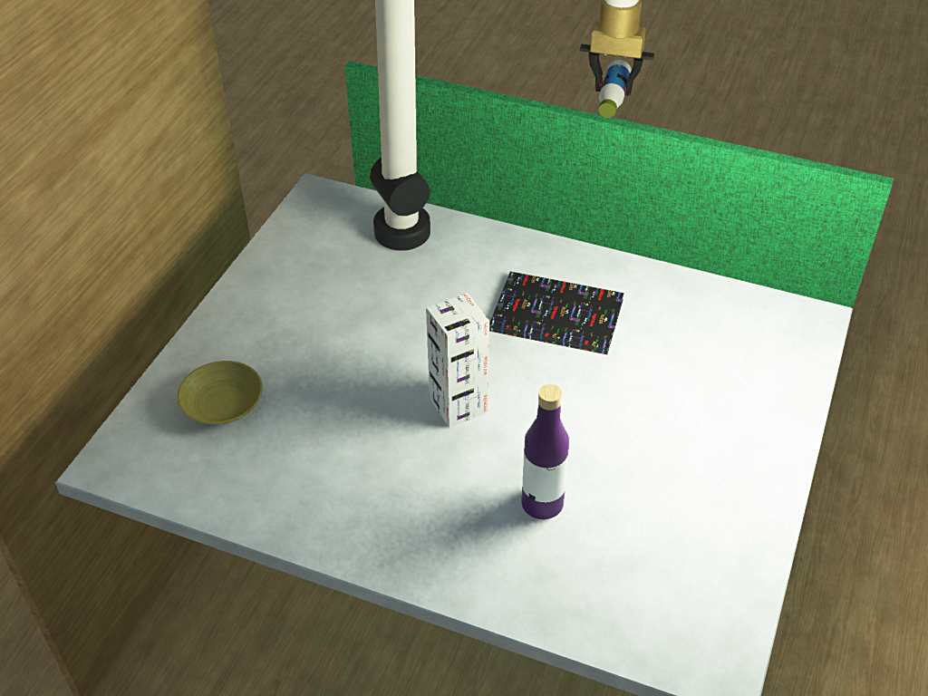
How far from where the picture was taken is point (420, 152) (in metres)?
2.338

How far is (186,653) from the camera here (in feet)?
7.667

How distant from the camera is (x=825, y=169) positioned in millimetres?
2022

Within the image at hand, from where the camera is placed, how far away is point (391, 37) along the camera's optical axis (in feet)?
5.776

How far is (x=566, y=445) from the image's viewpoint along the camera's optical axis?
1542 millimetres

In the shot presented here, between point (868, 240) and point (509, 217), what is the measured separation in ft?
2.275

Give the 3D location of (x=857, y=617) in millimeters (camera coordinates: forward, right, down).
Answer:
(2386, 805, 551)

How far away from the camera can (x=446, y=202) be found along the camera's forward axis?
7.883 feet

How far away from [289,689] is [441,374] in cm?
91.4

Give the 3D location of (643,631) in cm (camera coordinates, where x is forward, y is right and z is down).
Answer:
(150.7, 23.2, 36.6)

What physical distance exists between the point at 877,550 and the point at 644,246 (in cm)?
85.6

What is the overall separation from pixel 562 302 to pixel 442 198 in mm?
572

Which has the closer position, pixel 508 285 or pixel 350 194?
pixel 508 285

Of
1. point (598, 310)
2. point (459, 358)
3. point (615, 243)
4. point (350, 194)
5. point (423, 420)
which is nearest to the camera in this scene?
point (459, 358)

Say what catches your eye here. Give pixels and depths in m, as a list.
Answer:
- box [458, 359]: 1.655 m

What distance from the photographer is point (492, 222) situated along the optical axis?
2.088 metres

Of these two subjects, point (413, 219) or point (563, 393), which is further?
point (413, 219)

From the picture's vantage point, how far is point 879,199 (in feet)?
6.622
